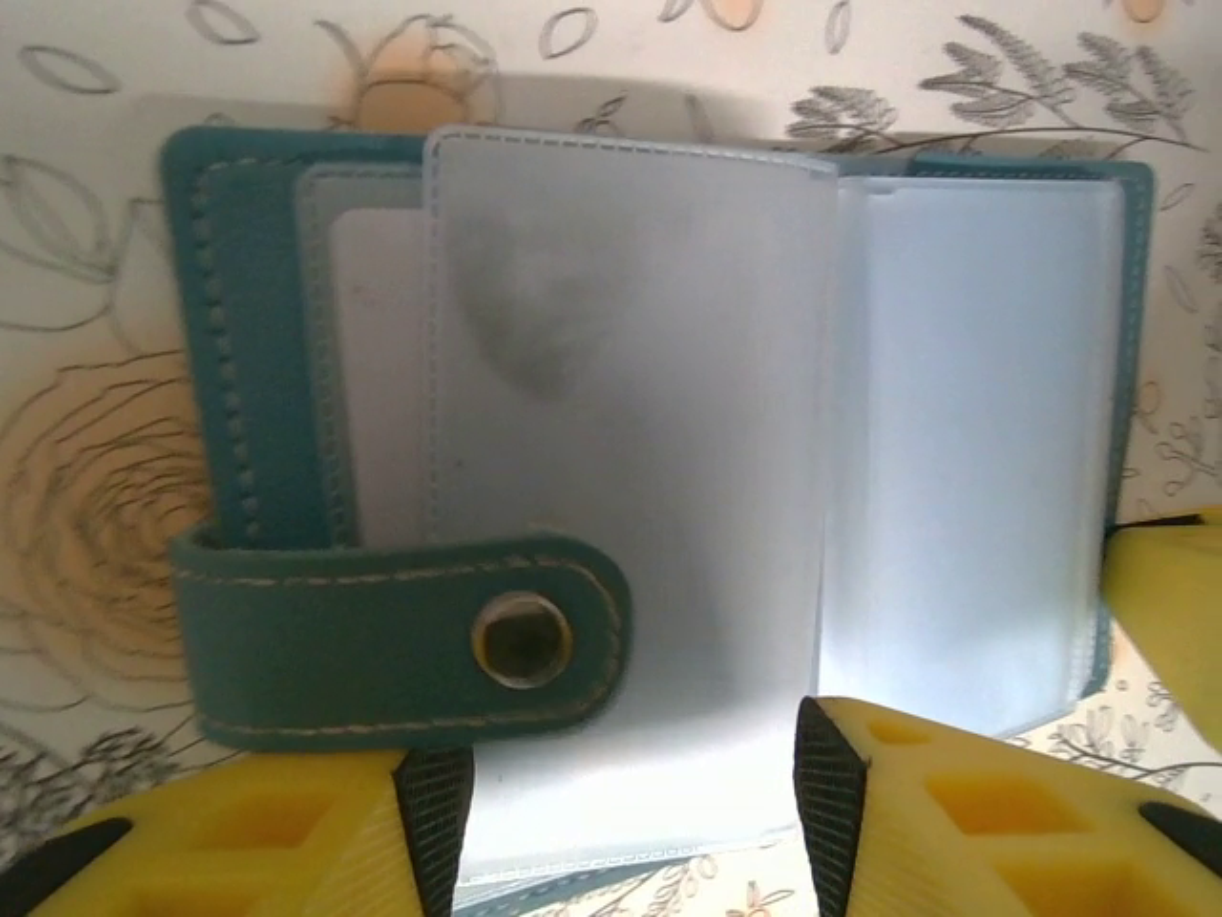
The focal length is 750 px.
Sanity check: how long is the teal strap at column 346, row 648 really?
Looks like 4.6 centimetres.
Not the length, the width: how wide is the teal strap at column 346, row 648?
I'd say 2.0 centimetres.
